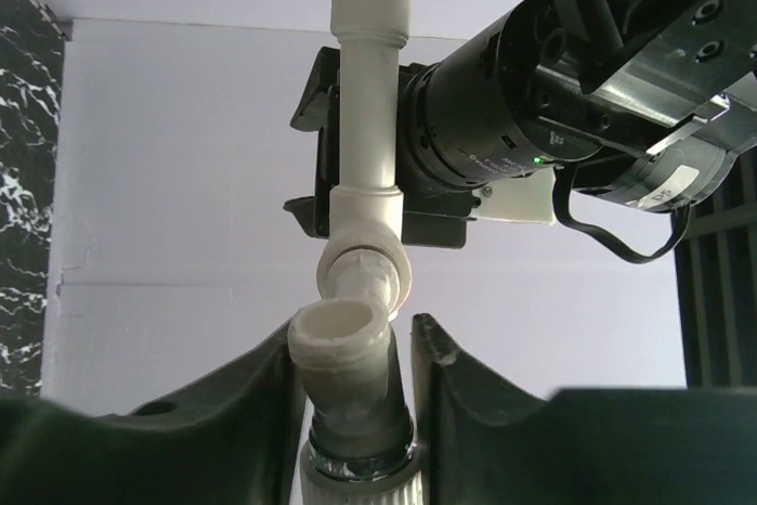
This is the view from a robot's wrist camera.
Straight-line check: does the white faucet at (x=347, y=379) lie more than 28 millimeters from the fingertips? Yes.
Would getting the white faucet at (x=347, y=379) to the tee fitting at (x=363, y=222) involve moving it closer to the camera or farther from the camera? Farther.
Is the tee fitting at (x=363, y=222) sitting within 27 millimeters of the gripper's centerline? Yes.
